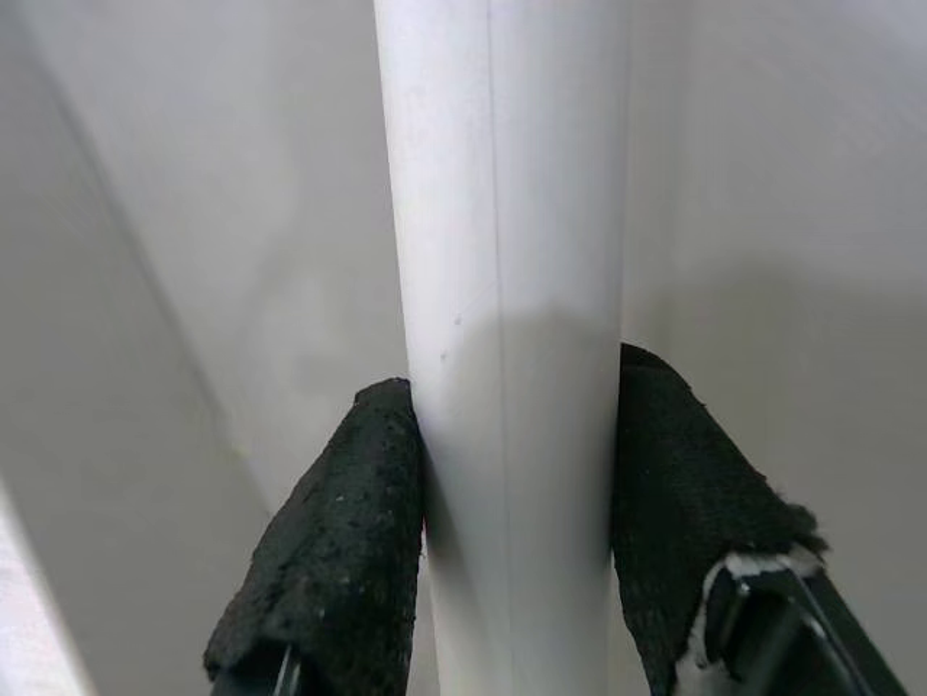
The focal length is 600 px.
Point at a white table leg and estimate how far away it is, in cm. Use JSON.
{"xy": [506, 290], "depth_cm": 6.8}
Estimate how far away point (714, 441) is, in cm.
6.7
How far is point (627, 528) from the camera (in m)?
0.07
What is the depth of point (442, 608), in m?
0.09
